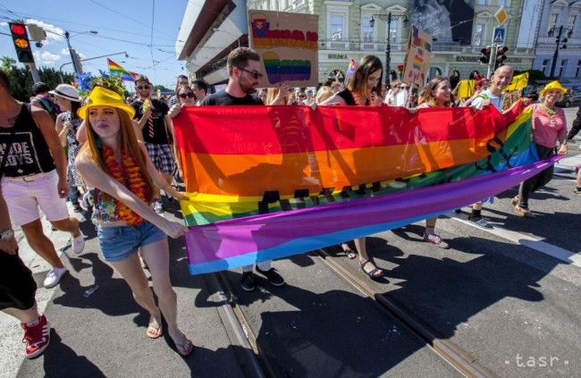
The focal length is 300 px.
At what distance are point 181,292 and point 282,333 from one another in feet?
4.42

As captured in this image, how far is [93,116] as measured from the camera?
2033 mm

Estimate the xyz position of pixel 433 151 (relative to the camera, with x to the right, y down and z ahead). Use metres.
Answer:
(1.67, -0.44, 3.49)

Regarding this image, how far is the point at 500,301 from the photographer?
2.84m

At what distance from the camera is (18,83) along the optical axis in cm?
2980

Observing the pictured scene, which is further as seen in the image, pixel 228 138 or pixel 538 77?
pixel 538 77

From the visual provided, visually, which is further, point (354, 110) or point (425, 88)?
point (425, 88)

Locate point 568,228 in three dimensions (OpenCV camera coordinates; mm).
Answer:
(3992, 564, 4301)

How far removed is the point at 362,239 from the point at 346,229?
1.99ft

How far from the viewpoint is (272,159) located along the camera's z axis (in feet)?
8.80

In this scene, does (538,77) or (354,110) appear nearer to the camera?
(354,110)

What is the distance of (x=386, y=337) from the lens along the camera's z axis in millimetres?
2502

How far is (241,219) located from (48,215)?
98.5 inches

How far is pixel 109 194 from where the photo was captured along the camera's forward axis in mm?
2070

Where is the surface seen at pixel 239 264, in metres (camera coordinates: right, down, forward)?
(-0.41, 0.61, 2.41)

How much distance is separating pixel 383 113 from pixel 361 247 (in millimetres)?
1450

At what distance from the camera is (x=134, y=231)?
7.18 feet

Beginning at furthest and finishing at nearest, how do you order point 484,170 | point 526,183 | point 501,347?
1. point 526,183
2. point 484,170
3. point 501,347

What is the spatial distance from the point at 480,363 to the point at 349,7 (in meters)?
33.0

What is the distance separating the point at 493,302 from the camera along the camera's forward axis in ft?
9.28

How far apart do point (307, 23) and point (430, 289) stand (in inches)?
117

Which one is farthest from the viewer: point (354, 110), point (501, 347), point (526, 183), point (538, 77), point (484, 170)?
point (538, 77)

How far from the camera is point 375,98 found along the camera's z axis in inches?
132
